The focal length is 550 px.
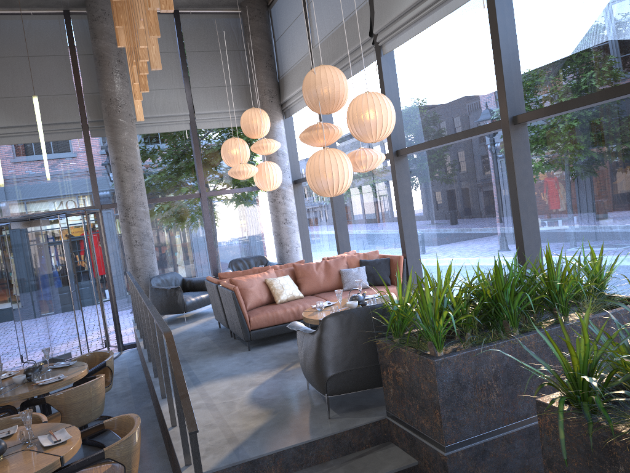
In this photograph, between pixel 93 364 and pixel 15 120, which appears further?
pixel 15 120

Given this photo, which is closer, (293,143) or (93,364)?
(93,364)

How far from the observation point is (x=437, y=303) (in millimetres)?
3144

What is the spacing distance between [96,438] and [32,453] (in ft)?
7.67

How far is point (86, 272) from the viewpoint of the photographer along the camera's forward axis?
9.79 meters

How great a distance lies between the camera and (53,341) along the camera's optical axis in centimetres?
909

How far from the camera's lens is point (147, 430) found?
559 cm

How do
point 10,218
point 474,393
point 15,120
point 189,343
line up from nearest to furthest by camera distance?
point 474,393, point 189,343, point 10,218, point 15,120

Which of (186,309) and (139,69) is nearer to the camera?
(139,69)

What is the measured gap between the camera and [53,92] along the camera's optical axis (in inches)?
360

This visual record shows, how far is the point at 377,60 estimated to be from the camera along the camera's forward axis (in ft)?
22.1

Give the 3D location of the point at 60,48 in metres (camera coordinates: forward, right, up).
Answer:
(9.20, -4.29, 3.17)

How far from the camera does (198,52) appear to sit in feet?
32.9

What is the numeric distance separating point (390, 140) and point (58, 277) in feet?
18.8

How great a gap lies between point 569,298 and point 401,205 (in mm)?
3273

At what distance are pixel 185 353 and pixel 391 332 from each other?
353 centimetres

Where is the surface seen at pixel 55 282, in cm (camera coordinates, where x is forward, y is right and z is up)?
(884, -421, -75)

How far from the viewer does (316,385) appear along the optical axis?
393 centimetres

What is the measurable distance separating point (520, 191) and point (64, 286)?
7095mm

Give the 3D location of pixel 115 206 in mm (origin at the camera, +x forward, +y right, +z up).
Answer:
(9547, -3493, 533)

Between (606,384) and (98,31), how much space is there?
30.0 feet

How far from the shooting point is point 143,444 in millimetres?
5256

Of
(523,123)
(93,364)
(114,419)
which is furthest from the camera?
(93,364)
